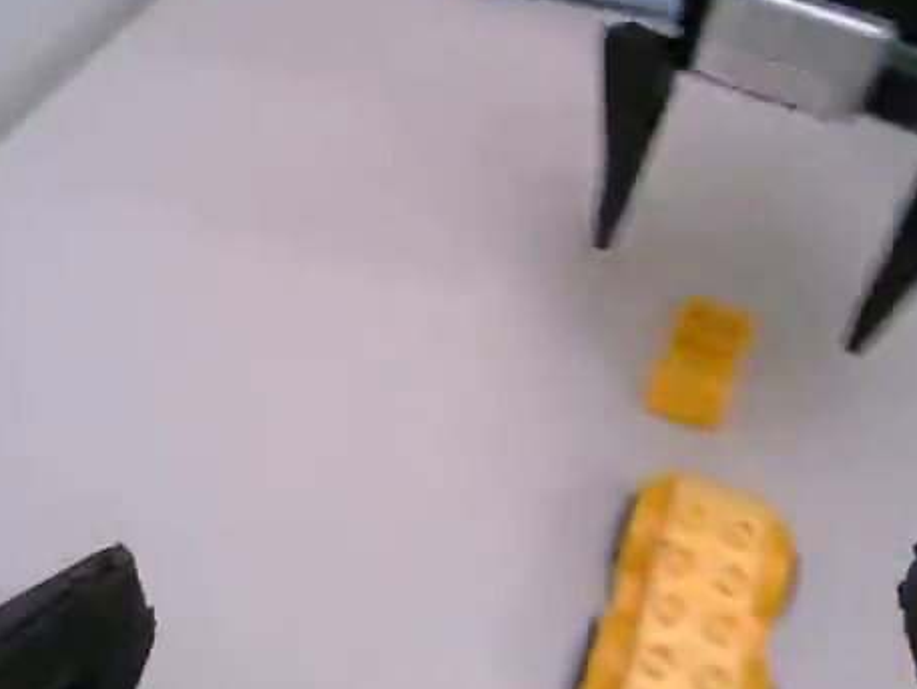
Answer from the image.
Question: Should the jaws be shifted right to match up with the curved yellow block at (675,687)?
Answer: yes

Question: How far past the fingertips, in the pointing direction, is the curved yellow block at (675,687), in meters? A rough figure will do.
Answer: 0.08

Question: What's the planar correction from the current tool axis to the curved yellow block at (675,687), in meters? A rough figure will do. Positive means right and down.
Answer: [0.04, 0.13]

